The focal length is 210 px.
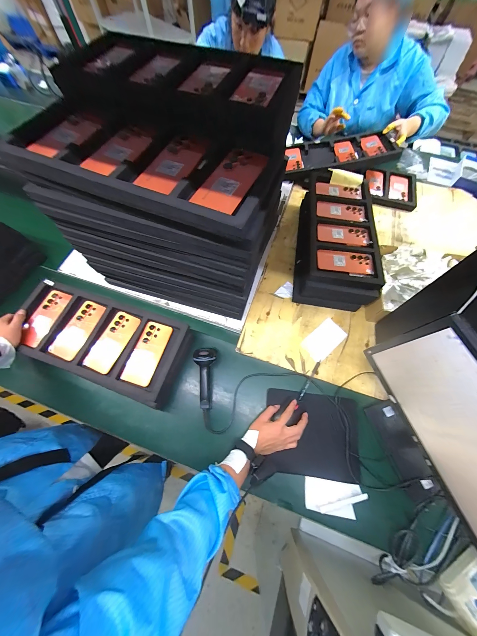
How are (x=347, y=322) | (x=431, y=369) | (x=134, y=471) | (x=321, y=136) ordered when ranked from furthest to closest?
(x=321, y=136)
(x=347, y=322)
(x=134, y=471)
(x=431, y=369)

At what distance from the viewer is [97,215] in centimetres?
42.9

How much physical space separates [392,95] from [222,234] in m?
1.306

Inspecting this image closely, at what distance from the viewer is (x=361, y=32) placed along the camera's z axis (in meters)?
0.868

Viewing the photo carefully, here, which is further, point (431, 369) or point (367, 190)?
point (367, 190)

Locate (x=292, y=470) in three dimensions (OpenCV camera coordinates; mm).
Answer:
(139, 393, 542)

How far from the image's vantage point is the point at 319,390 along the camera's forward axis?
616 mm

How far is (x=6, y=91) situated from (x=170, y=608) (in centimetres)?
277.1

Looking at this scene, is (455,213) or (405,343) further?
(455,213)

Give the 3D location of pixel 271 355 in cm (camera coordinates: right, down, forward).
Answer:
(10.3, 11.7, 65.0)

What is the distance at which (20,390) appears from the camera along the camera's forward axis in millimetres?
634

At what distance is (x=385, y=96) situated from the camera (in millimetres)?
967

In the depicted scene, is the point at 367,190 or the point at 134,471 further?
the point at 367,190

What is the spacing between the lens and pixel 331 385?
2.034ft

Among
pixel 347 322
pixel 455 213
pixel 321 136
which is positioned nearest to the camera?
pixel 347 322

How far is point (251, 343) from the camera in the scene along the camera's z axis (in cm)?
66.8

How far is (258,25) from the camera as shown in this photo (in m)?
0.795

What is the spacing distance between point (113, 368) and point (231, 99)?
2.135ft

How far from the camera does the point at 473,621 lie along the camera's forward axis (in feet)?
1.402

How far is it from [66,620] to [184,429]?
38.5cm

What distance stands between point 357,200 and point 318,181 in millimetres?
160

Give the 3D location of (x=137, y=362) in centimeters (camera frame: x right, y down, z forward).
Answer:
(-27.4, 12.2, 57.3)

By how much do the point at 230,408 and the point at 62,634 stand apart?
1.440ft
